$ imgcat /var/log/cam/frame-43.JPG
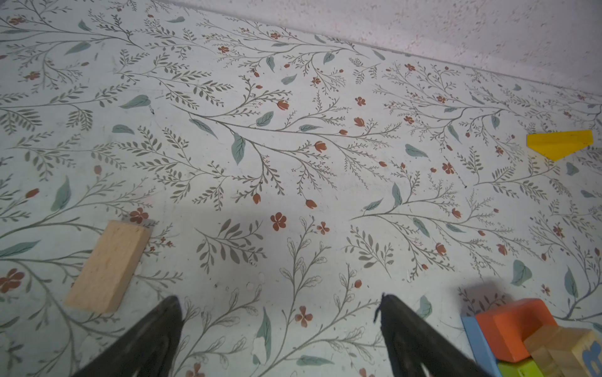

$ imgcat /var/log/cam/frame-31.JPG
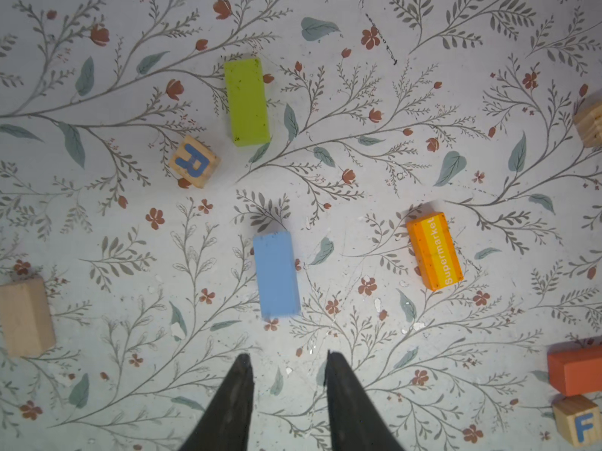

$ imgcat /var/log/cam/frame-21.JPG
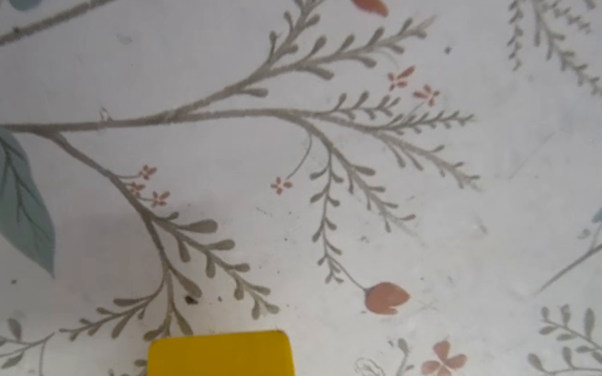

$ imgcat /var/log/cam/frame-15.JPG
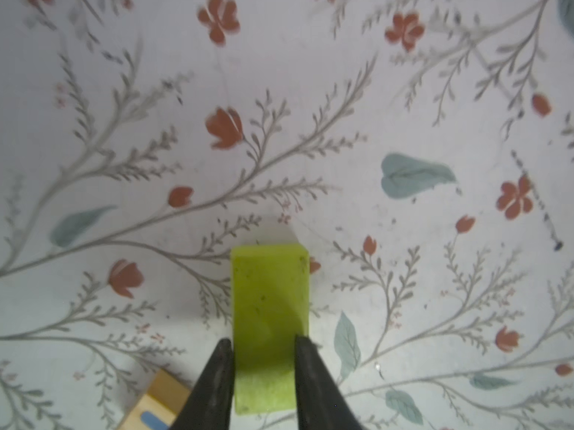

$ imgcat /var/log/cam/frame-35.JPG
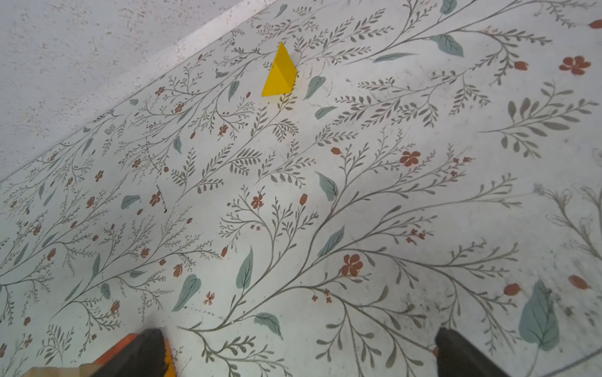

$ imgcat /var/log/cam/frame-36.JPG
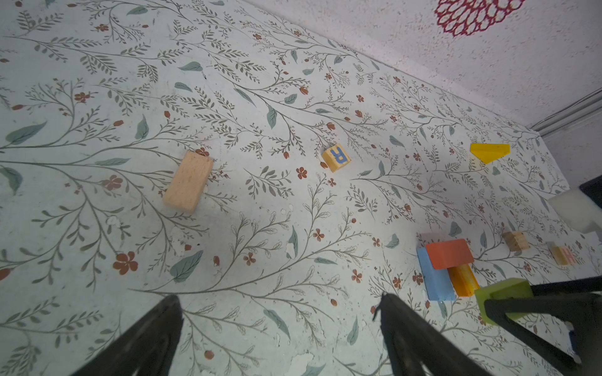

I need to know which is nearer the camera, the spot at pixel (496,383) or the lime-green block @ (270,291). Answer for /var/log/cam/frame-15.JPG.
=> lime-green block @ (270,291)
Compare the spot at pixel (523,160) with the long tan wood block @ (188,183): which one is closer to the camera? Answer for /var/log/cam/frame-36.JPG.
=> long tan wood block @ (188,183)
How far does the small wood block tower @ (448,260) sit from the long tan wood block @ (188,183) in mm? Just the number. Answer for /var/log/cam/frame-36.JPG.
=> 320
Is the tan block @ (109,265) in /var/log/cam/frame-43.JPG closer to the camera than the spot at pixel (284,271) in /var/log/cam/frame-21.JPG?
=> nope
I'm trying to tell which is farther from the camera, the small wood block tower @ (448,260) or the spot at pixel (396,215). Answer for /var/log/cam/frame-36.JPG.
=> spot at pixel (396,215)
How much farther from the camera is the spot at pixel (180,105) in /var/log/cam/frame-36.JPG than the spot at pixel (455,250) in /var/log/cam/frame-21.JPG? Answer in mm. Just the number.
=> 135
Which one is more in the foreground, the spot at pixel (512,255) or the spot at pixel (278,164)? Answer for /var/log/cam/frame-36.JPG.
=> spot at pixel (278,164)
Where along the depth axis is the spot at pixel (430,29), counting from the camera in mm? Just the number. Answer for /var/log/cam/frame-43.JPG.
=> 398
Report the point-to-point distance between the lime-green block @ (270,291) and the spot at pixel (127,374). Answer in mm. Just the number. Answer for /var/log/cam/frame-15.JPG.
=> 80
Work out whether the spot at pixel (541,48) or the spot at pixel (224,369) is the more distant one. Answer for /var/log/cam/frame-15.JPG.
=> spot at pixel (541,48)
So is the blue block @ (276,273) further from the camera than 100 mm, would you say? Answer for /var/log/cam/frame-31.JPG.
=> yep
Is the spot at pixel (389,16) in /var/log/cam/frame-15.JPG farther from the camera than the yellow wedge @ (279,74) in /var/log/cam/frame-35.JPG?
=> nope
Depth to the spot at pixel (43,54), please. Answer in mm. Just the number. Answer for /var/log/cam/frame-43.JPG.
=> 257
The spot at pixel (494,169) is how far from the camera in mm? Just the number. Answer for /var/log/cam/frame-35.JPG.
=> 194
